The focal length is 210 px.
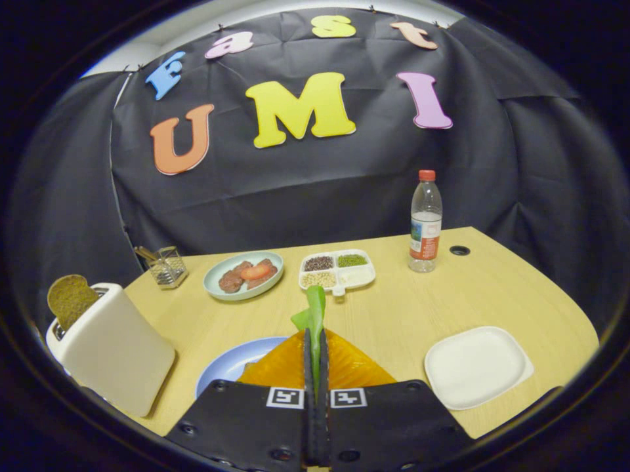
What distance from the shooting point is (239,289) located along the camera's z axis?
444 mm

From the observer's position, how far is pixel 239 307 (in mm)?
379

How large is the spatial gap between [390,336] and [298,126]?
71.5 cm

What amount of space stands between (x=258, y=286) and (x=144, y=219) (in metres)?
0.738

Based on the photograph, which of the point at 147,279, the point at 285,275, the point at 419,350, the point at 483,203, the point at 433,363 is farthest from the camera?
the point at 483,203

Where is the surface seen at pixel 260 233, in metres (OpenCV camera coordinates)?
(-0.198, -0.013, 0.756)

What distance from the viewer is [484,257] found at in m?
0.394

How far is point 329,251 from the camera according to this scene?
0.574m

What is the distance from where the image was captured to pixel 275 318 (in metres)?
0.338

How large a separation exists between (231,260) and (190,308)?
0.678 feet

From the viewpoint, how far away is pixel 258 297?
1.335ft

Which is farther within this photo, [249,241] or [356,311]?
[249,241]

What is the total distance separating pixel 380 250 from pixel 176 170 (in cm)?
80.5

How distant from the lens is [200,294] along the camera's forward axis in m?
0.437

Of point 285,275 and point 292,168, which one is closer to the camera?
point 285,275

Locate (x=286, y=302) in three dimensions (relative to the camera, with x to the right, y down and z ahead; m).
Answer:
(-0.055, 0.144, 0.381)

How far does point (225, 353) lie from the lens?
228 millimetres

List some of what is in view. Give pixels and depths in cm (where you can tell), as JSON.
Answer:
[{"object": "wooden table", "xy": [397, 308], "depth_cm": 31.4}, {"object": "leafy greens", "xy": [312, 311]}, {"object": "light blue plate", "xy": [226, 371], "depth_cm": 20.6}, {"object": "white toaster", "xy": [111, 351]}, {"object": "small clear holder", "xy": [164, 265]}, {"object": "water bottle", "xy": [425, 223]}]
